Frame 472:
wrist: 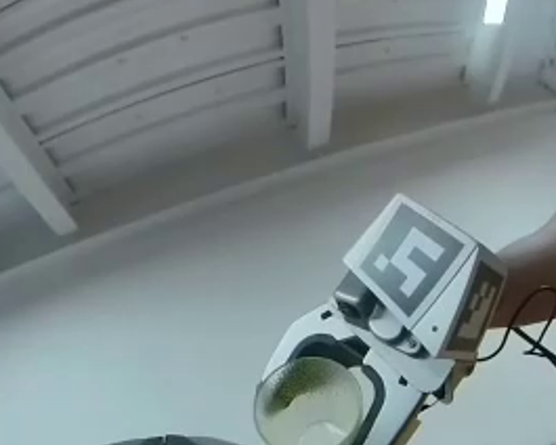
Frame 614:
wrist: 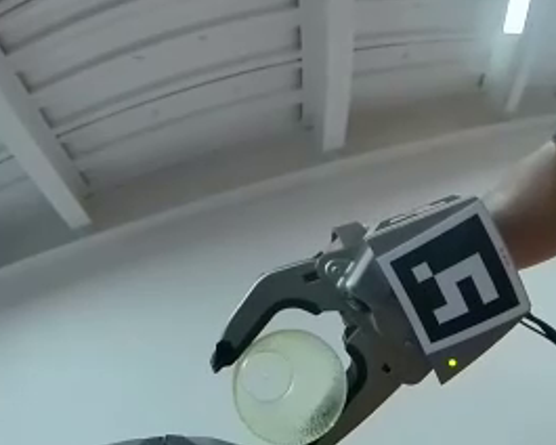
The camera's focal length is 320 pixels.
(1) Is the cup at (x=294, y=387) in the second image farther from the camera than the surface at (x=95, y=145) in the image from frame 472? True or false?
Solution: false
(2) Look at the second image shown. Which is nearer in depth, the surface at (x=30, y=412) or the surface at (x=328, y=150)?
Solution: the surface at (x=30, y=412)
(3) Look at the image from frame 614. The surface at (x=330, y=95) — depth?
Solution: 1.55 m
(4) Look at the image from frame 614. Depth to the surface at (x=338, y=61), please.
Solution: 1.44 m
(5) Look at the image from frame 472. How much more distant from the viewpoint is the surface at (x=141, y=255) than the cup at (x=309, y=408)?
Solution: 1.34 m
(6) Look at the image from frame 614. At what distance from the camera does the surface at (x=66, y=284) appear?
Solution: 1.50 m
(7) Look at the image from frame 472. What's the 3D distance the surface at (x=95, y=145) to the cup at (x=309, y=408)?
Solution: 1.64 m
